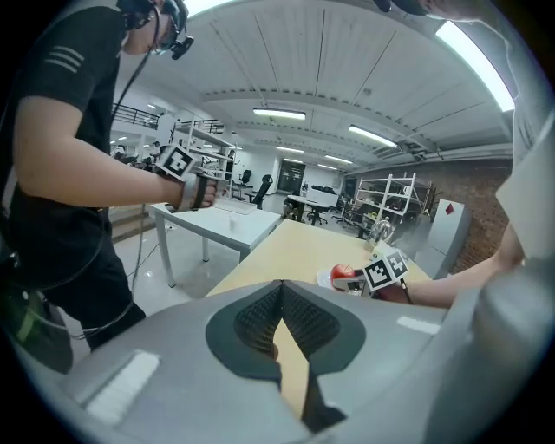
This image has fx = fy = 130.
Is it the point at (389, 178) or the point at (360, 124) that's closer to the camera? the point at (360, 124)
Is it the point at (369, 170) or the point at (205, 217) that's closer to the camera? the point at (205, 217)
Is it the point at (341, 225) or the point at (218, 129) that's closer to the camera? the point at (341, 225)
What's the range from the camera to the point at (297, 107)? ~2.50 m
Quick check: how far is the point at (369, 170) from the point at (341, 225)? ~2.84 m
